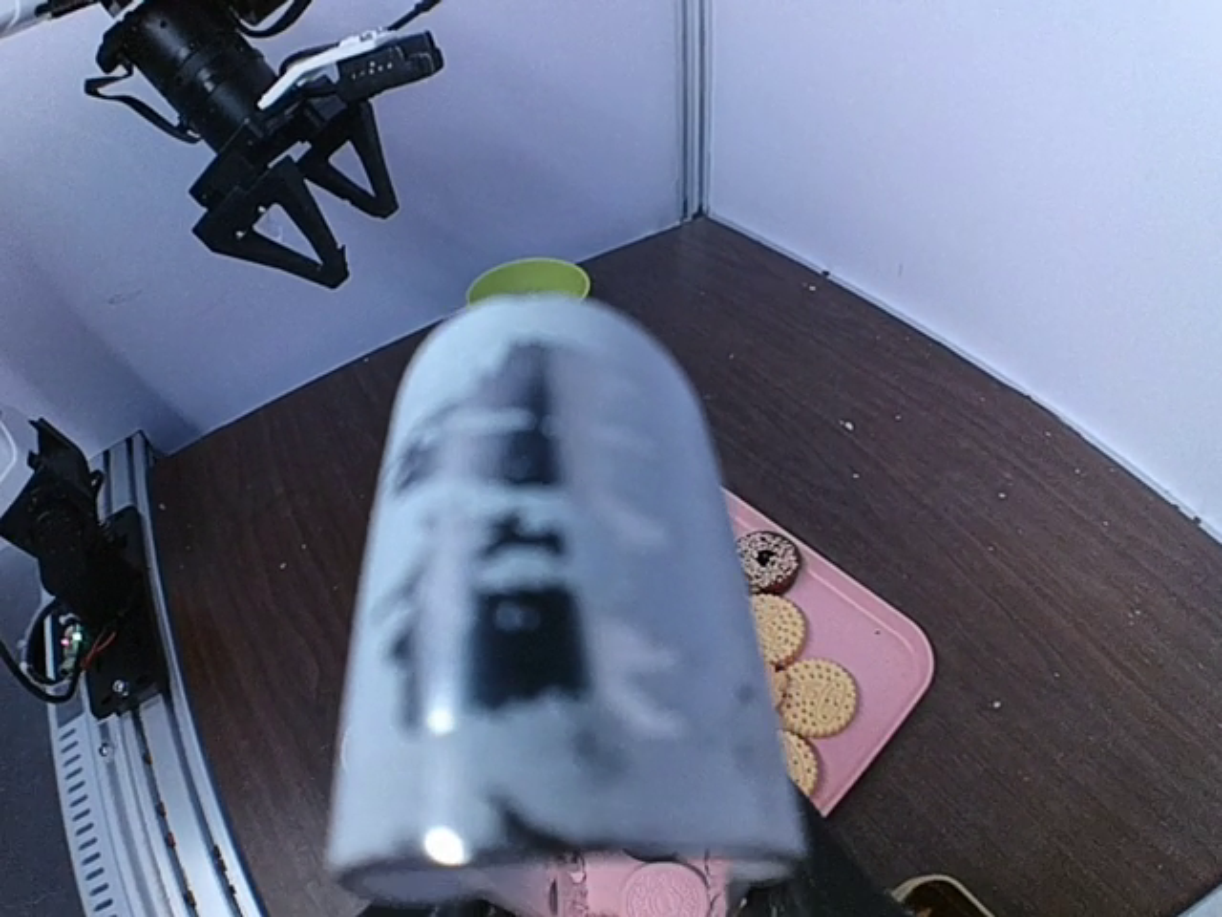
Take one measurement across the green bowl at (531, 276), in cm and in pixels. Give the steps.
Real span: about 10.9 cm
Opposite edges: (473, 283), (587, 275)
Span in the image = sqrt((587 - 473)^2 + (283 - 275)^2) = 114 px
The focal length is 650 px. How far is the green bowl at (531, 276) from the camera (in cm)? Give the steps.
Distance = focal length * real span / span in the image = 650 * 10.9 / 114 = 62.1 cm
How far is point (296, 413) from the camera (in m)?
0.544
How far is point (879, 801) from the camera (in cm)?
30.0
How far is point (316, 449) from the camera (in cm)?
51.0
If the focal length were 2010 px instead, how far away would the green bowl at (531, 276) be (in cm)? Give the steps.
Distance = focal length * real span / span in the image = 2010 * 10.9 / 114 = 192.2 cm
